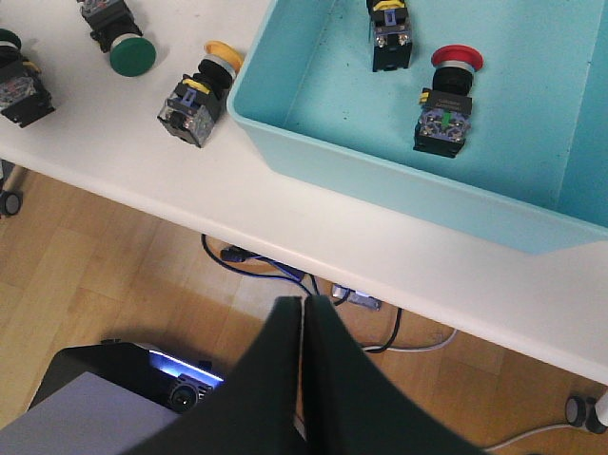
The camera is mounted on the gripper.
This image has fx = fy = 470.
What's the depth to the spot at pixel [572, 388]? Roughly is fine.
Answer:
104 cm
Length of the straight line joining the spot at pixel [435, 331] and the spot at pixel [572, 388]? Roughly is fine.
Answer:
31 cm
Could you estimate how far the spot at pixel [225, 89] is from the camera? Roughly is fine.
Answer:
39 cm
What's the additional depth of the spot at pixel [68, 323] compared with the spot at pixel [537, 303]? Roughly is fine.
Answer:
77 cm
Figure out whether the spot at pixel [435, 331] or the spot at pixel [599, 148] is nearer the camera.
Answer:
the spot at pixel [599, 148]
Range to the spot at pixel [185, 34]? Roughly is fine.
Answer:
42 cm
